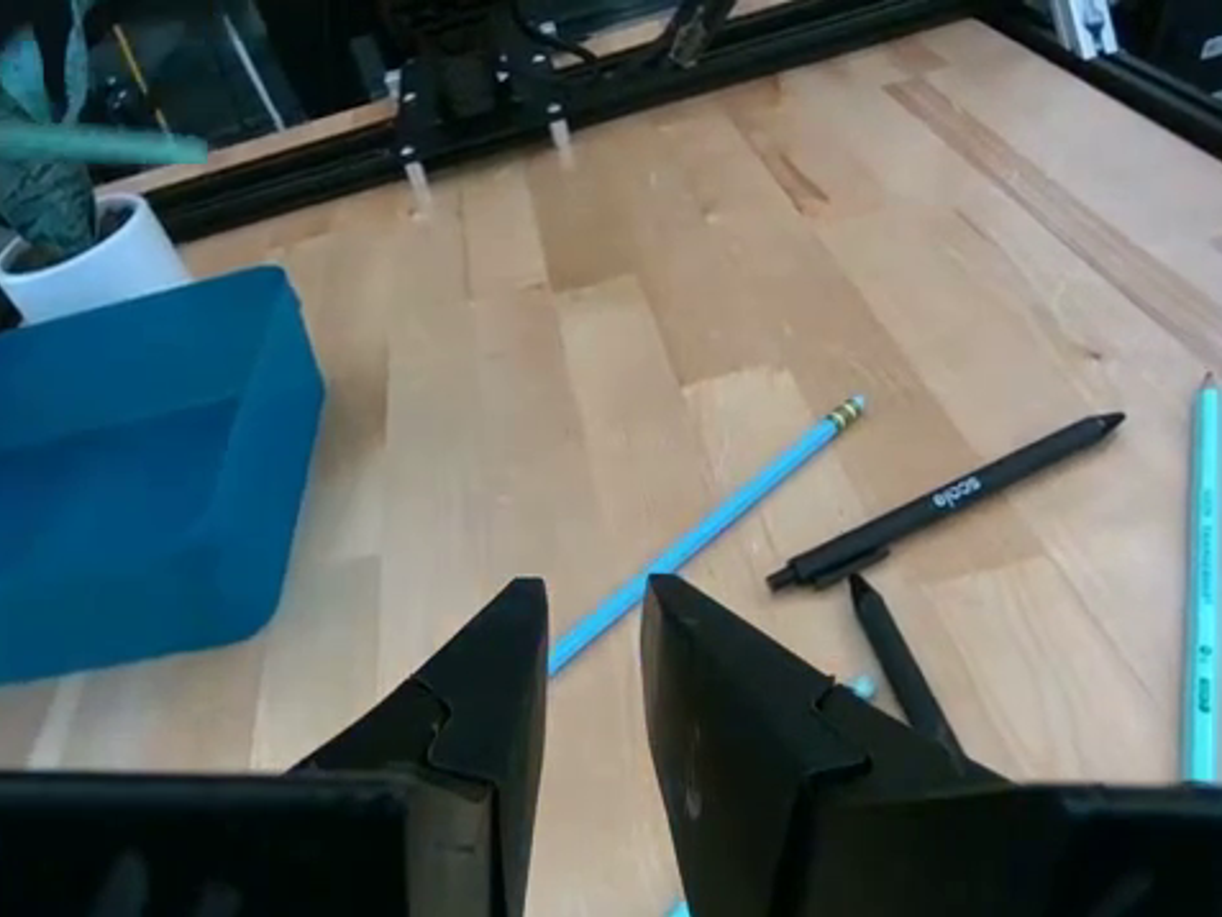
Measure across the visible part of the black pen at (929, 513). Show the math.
Real span ~ 14.1 cm
Opposite edges: (774, 589), (1120, 422)
Apparent span = sqrt((1120 - 774)**2 + (589 - 422)**2) = 384 px
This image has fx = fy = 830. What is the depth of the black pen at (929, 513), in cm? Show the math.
Depth = focal length * real span / apparent span = 830 * 14.1 / 384 = 30.5 cm
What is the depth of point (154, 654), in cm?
33.7
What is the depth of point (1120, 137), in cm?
43.0
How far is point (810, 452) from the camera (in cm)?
32.7
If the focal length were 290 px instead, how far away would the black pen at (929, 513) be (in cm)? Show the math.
Depth = focal length * real span / apparent span = 290 * 14.1 / 384 = 10.6 cm
